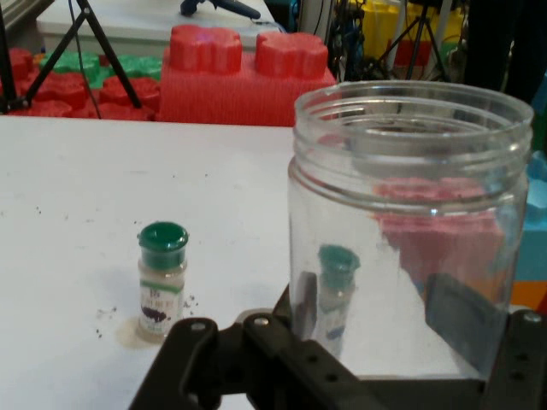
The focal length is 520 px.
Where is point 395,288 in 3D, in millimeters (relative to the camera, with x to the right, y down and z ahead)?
(30, 20, 126)

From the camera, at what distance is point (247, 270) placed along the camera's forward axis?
529 millimetres

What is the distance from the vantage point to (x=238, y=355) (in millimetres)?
137

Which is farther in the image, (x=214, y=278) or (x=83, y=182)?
(x=83, y=182)

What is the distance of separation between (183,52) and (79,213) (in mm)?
376

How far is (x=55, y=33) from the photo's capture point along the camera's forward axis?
124.5 centimetres

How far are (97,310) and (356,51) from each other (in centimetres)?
226.0

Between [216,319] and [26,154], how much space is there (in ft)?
1.295

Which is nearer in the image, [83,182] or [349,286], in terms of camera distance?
[349,286]

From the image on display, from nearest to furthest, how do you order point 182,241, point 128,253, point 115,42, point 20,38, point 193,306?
point 182,241, point 193,306, point 128,253, point 115,42, point 20,38

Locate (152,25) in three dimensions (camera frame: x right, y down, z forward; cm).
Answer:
(-30.3, -45.3, 130.3)

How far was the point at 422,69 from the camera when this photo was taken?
306.1 cm

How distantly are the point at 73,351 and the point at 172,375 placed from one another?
1.142 feet

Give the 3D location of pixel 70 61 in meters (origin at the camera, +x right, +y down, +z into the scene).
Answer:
(-0.456, -0.324, 1.172)

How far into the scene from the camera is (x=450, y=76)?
8.646 feet

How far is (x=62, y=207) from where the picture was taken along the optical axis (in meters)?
0.595

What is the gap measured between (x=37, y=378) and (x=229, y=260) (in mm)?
209

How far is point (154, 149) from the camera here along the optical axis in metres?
0.738

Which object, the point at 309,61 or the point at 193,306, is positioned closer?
the point at 193,306

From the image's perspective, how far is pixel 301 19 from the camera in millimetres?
2100

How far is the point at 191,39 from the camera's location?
860mm

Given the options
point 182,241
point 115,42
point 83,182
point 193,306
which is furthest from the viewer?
point 115,42

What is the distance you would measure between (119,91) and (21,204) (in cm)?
50.8
